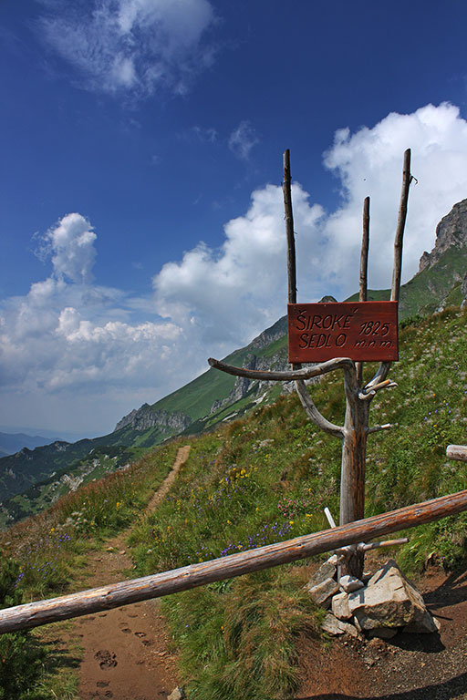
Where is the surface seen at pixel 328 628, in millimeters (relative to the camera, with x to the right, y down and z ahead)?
(1216, 3555, 4812)

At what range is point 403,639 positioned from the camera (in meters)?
4.57

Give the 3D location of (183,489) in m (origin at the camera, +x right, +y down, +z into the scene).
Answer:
(-1.71, 4.81, 12.95)

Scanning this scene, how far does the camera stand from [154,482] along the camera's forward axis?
16.7m

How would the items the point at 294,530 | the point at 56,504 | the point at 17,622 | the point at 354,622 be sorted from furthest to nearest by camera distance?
the point at 56,504, the point at 294,530, the point at 354,622, the point at 17,622

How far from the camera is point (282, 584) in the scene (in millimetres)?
5562

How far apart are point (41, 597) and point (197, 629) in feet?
11.9

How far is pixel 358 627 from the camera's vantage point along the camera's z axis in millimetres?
4738

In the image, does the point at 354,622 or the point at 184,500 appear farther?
the point at 184,500

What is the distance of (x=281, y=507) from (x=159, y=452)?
15.8 meters

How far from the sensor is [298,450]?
11.5m

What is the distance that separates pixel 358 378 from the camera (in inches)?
207

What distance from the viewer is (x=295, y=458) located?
10.9 metres

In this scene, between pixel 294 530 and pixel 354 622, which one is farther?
pixel 294 530

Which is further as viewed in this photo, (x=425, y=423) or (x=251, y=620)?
(x=425, y=423)

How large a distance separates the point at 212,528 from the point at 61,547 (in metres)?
4.29

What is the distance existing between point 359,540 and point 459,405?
559 centimetres

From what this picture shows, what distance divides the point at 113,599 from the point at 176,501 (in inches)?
317

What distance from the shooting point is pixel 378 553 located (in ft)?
21.0

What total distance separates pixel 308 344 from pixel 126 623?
6.13 metres

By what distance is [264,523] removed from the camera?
826cm

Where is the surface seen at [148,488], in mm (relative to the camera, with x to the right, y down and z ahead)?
(-3621, 5867, 16016)

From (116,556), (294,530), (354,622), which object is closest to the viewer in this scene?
(354,622)
